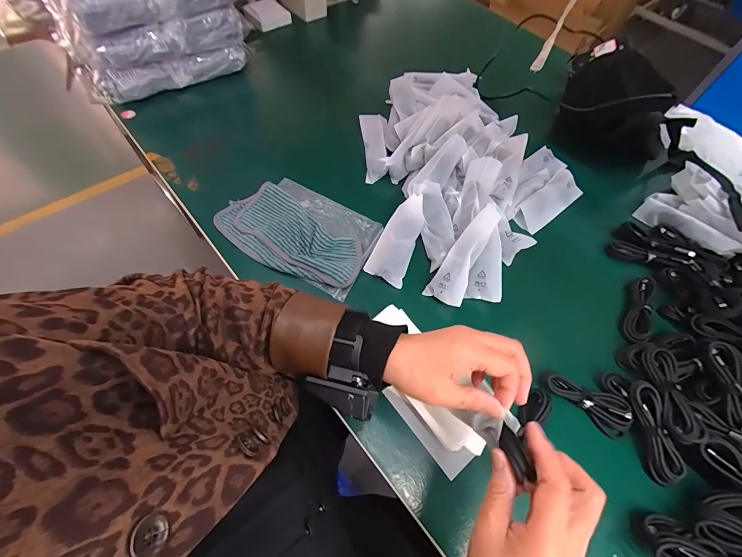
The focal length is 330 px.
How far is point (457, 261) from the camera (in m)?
0.464
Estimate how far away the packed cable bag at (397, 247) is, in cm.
50.3
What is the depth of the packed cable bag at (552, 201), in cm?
57.8
